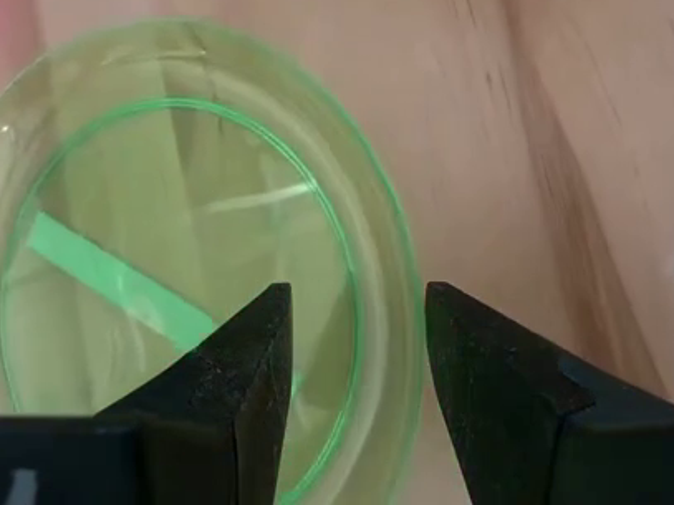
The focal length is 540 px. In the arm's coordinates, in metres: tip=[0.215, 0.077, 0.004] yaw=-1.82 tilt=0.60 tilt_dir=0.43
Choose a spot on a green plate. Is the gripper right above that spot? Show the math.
Green plate: at (169, 240)
Spot straight below the gripper: (390, 296)
Error right in the picture: about -0.062 m
Error up in the picture: about 0.014 m
Picture right, in the arm's axes = (cos(yaw), sin(yaw)) = (cos(-1.82), sin(-1.82)) = (-0.247, -0.969)
Picture up, in the arm's axes = (-sin(yaw), cos(yaw)) = (0.969, -0.247)
Move = error right * picture right + error up * picture up = -0.062 * (-0.247, -0.969) + 0.014 * (0.969, -0.247) = (0.029, 0.057) m
New position = tip + move = (0.215, 0.077) + (0.029, 0.057) = (0.244, 0.134) m
Length of the move = sqrt(0.029^2 + 0.057^2) = 0.064 m
Lined up (within 0.02 m)? 0.064 >= 0.02, so no
